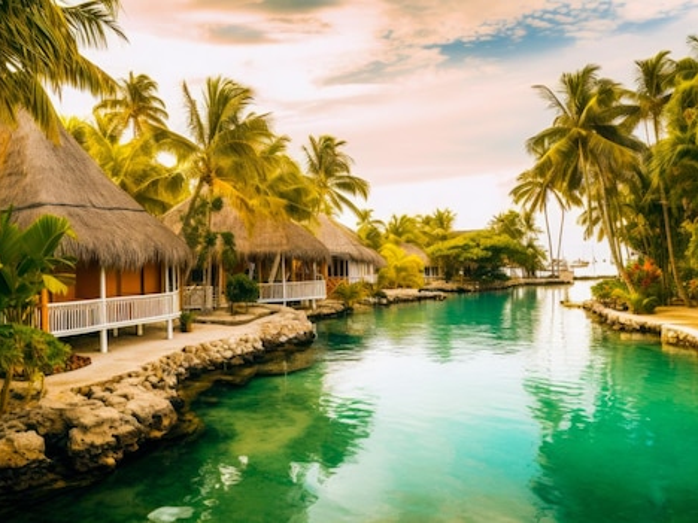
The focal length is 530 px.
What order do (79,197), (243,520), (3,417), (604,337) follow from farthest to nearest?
(604,337) → (79,197) → (3,417) → (243,520)

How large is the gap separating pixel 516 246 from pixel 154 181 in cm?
3241

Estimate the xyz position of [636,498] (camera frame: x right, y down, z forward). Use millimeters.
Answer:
(3247, 2688, 6122)

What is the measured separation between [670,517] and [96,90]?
32.6ft

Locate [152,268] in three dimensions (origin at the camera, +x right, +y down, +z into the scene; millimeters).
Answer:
(-5642, 214, 14995)

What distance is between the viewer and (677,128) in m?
14.8

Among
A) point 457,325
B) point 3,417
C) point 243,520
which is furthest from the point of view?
point 457,325

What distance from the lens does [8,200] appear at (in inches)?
439

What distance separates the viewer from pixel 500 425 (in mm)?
8778

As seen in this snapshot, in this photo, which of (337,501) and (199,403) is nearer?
(337,501)

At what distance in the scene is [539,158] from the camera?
25.1 meters

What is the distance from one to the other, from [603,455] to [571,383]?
14.3ft

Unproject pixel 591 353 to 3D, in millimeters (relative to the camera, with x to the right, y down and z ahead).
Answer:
(6767, 2588, 15068)

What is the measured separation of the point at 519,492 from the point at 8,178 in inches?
471

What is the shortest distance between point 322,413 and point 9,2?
7.43 m

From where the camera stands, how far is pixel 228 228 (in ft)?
69.9

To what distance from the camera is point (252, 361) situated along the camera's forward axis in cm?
1354

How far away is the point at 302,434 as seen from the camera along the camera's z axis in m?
8.37

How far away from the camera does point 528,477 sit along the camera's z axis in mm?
6741

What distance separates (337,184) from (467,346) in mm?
15357

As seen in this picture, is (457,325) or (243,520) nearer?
(243,520)

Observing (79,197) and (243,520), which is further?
(79,197)

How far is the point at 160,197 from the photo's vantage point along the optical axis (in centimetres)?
1979
